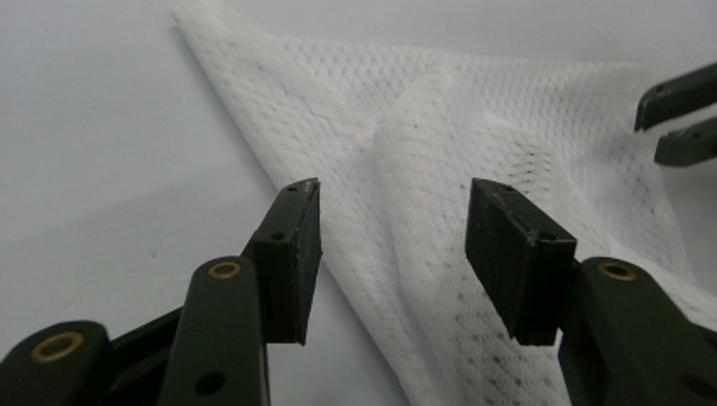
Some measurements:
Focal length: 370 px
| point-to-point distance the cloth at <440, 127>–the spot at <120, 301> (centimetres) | 13.5 |
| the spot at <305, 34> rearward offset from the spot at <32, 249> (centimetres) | 6.3 |
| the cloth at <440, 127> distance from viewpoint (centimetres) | 15.9 |
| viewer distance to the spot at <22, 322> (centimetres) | 10.7 |
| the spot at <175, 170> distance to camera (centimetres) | 13.6 |
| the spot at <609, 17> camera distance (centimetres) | 27.5 |
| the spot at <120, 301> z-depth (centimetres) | 11.6 |
